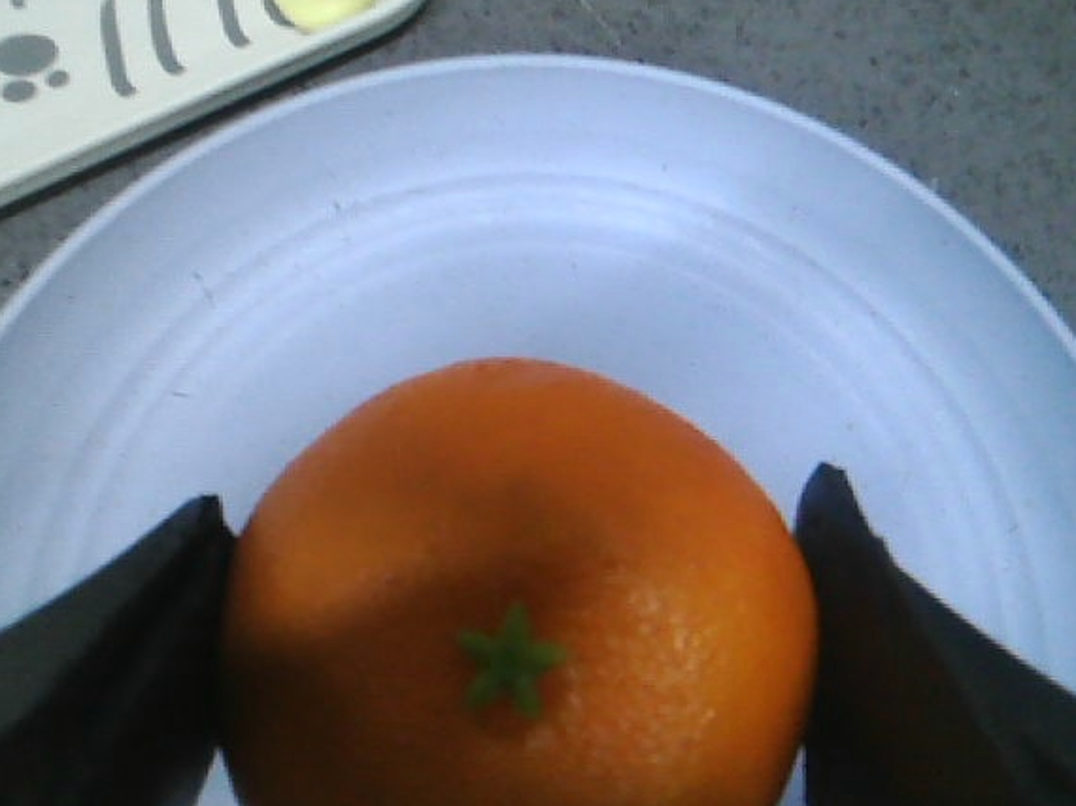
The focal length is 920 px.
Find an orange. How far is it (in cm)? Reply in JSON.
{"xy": [518, 512], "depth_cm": 9.3}
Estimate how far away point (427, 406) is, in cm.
10.5
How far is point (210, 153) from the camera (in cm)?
18.2
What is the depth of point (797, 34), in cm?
24.5
